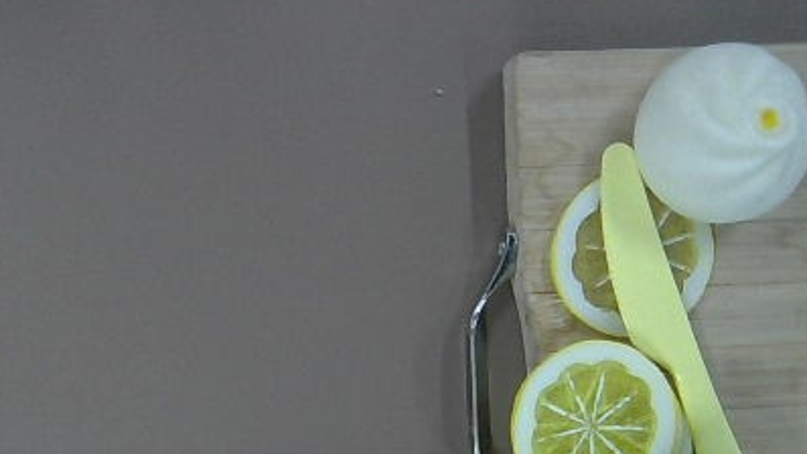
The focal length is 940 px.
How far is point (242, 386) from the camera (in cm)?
34.4
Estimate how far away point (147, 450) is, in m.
0.342
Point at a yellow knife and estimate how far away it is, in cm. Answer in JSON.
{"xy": [647, 292], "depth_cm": 32.9}
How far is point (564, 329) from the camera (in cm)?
33.6
